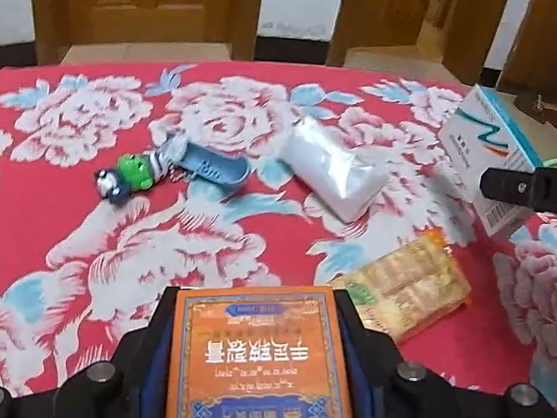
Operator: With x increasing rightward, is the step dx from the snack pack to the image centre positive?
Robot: No
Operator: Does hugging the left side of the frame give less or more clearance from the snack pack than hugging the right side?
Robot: More
